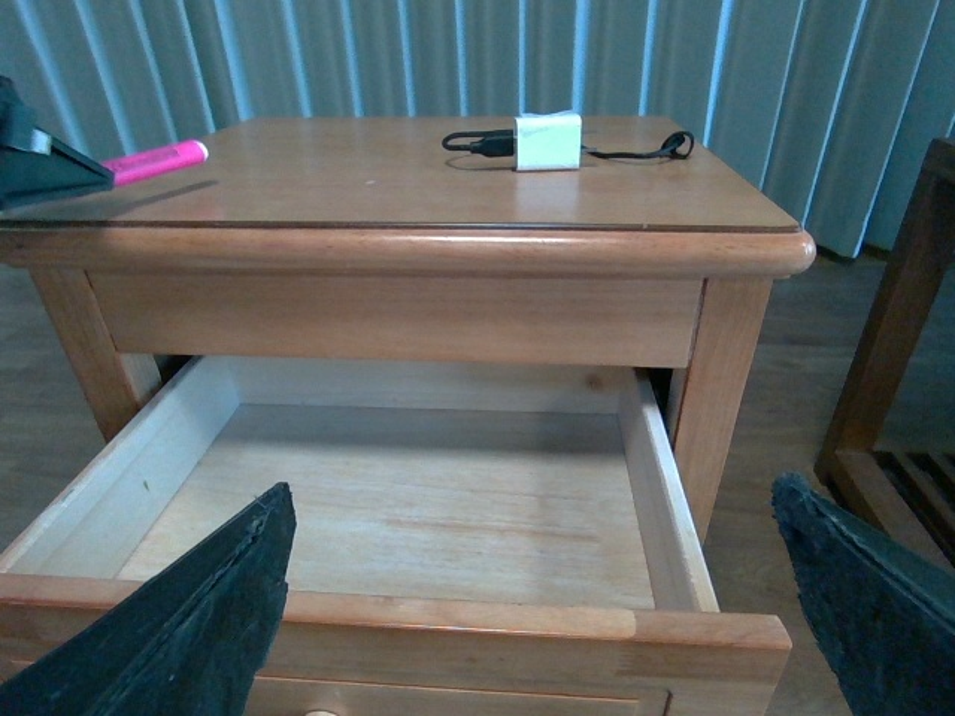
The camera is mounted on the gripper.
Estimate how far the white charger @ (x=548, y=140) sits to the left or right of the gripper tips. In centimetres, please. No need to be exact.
right: 4 centimetres

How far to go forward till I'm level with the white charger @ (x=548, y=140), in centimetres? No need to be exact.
about 39 centimetres

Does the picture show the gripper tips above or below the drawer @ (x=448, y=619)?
above

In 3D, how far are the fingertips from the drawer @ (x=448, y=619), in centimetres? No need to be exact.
about 15 centimetres

